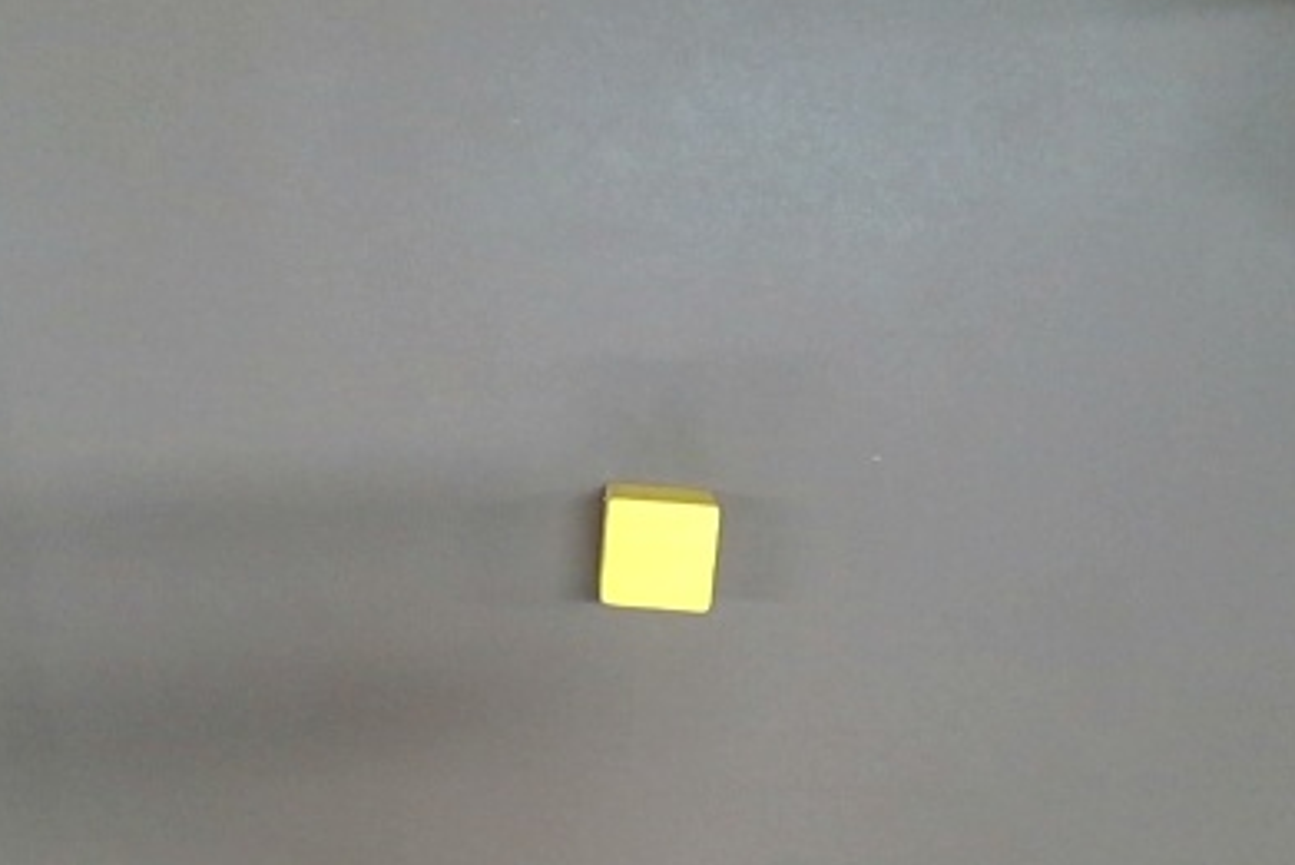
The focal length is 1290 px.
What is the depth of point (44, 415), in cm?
60.8
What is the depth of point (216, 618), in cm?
62.9
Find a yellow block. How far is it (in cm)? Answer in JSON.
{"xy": [660, 551], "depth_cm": 57.1}
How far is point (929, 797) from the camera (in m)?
0.645
